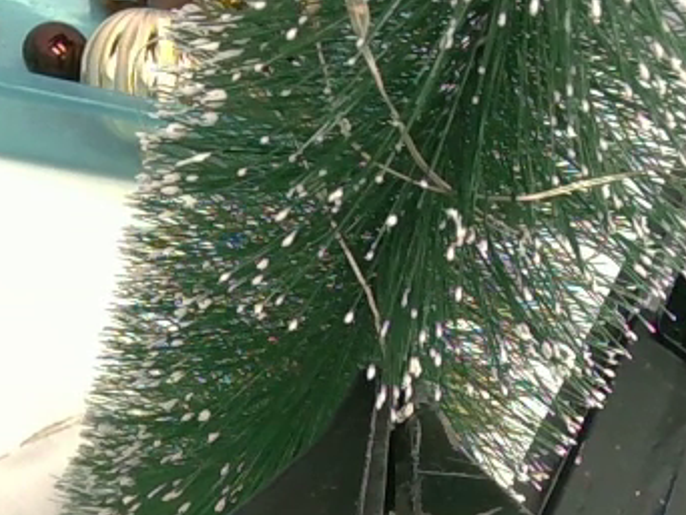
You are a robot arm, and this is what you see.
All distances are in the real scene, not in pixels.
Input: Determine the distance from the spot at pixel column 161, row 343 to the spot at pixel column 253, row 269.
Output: 1.3in
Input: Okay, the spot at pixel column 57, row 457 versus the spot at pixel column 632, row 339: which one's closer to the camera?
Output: The spot at pixel column 57, row 457
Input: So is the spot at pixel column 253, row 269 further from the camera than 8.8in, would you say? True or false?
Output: False
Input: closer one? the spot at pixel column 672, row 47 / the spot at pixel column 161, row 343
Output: The spot at pixel column 672, row 47
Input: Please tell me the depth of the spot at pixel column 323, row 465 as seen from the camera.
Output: 3.8in
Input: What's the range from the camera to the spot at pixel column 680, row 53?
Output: 4.8in
